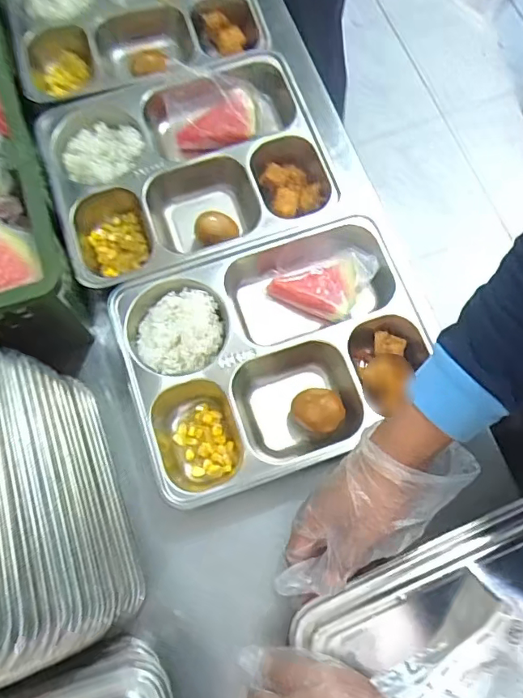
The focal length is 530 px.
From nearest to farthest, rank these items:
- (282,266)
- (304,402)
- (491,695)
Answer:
(491,695) < (304,402) < (282,266)

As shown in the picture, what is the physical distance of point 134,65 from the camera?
59.7 cm

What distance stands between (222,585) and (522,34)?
183.1cm

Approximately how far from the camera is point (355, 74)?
161.7 cm

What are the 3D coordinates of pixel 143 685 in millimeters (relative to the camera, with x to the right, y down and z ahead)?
(-80, 227, 358)

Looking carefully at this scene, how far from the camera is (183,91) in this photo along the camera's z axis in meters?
0.562

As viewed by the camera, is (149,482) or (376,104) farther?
(376,104)

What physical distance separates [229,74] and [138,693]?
1.940ft

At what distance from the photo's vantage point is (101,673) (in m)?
0.372

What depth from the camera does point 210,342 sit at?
0.517 meters

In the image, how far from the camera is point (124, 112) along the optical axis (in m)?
0.569

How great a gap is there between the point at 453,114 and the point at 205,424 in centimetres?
149.1

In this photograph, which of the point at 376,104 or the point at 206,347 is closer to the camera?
the point at 206,347

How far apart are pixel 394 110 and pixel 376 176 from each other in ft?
0.801

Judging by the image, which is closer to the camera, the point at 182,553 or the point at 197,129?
the point at 182,553

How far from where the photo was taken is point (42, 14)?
616mm

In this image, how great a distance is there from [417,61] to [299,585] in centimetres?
169.7

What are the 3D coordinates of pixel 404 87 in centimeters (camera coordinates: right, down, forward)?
(43.7, -79.8, 162.2)

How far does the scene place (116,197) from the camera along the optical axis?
0.560 metres

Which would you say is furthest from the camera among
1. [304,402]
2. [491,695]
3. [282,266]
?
[282,266]

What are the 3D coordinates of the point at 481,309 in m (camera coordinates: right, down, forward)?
(0.157, -0.028, 0.378)

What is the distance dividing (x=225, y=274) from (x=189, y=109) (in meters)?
0.196

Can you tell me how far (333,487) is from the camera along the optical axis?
1.350ft
